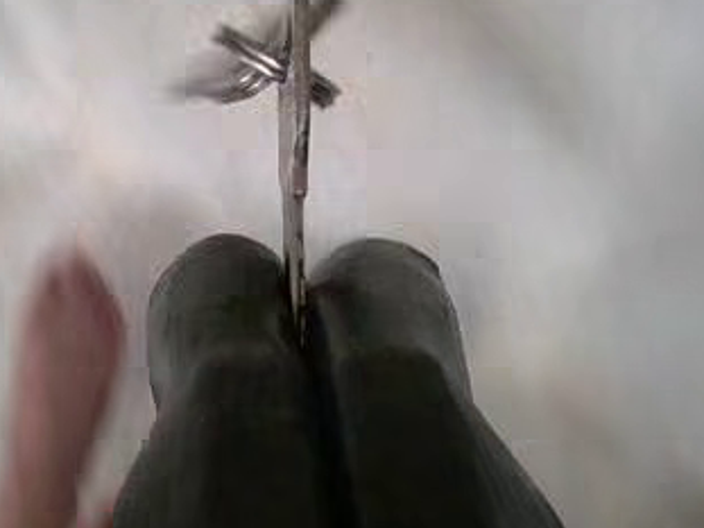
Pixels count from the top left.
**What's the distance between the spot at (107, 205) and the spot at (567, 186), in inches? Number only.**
14.3

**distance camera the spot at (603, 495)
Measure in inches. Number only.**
27.7

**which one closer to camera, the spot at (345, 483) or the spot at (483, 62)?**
spot at (345, 483)

